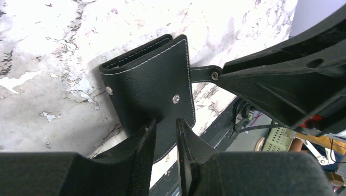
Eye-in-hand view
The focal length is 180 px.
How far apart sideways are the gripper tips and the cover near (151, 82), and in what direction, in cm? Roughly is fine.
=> left: 1 centimetre
